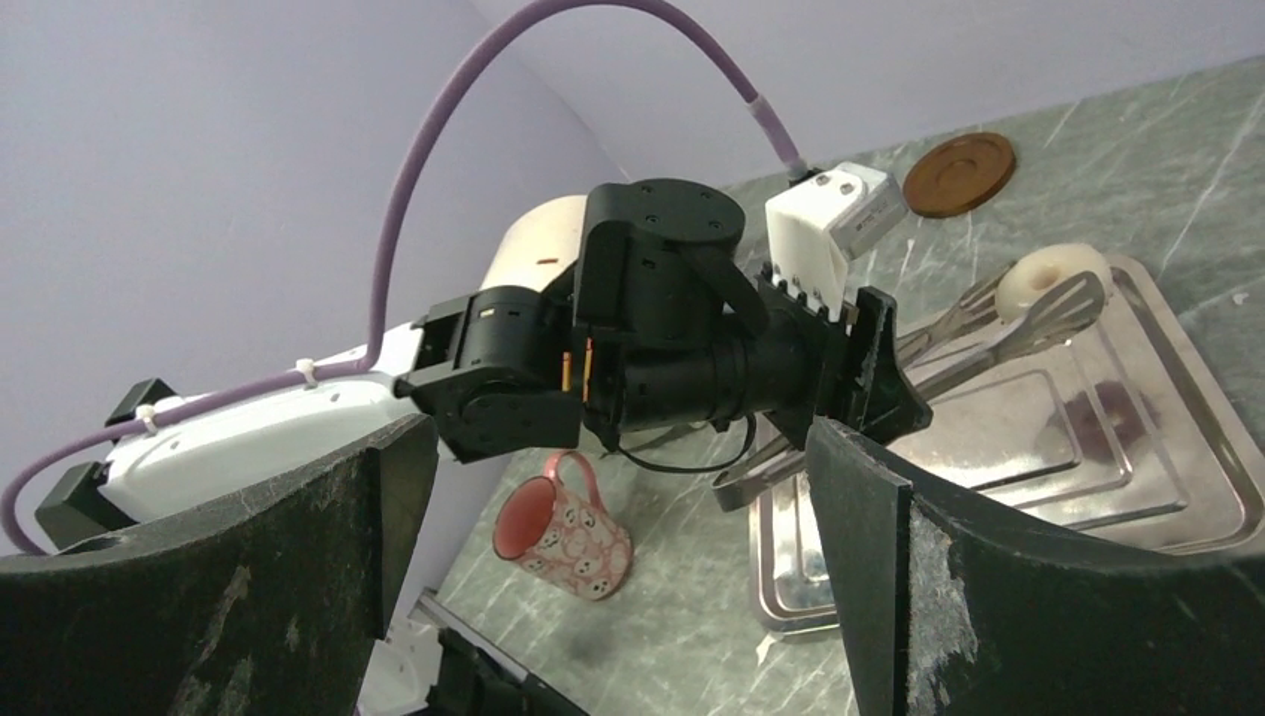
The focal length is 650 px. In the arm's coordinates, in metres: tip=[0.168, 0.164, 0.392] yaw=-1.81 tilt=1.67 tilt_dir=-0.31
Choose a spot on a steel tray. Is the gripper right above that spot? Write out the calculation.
Steel tray: pixel (1091, 433)
Going straight down, the gripper lands: below the picture
Offset right in the picture ~ 0.105 m
Offset up in the picture ~ 0.198 m
Picture right, in the arm's axes = (cos(yaw), sin(yaw)) = (cos(-1.81), sin(-1.81)) = (-0.237, -0.972)
Picture up, in the arm's axes = (-sin(yaw), cos(yaw)) = (0.972, -0.237)
Move = offset right * picture right + offset up * picture up = 0.105 * (-0.237, -0.972) + 0.198 * (0.972, -0.237) = (0.168, -0.149) m
Goal = tip + move = (0.168, 0.164) + (0.168, -0.149) = (0.336, 0.015) m
Length of the move = sqrt(0.168**2 + (-0.149)**2) = 0.225 m
Lined up (within 0.02 m)? 0.225 >= 0.02, so no
